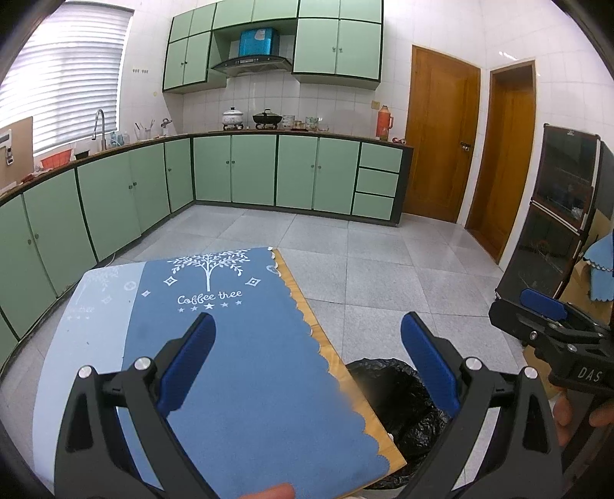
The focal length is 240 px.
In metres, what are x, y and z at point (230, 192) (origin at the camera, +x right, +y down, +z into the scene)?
(-0.801, -0.611, 2.262)

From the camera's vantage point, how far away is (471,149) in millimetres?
2100

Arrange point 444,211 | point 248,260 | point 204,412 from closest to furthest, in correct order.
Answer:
point 204,412
point 248,260
point 444,211

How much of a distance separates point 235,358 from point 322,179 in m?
1.939

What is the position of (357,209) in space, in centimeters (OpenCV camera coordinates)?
(45.0, -40.2, 214.6)

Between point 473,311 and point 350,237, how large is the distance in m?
1.108

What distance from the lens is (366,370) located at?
21.01 inches

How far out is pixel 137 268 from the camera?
471mm

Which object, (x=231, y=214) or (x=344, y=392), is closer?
(x=344, y=392)

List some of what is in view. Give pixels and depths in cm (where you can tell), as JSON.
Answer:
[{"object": "pale mat", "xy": [96, 307]}, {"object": "blue cloth", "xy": [238, 346], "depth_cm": 33.7}]

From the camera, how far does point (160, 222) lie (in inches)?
73.76

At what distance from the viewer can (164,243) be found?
5.203 ft

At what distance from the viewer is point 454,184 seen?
234.7 cm

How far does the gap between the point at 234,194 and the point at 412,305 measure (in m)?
1.918

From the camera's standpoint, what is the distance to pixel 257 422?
0.762 ft

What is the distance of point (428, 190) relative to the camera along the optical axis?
2.452m

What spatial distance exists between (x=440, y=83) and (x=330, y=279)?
8.091ft
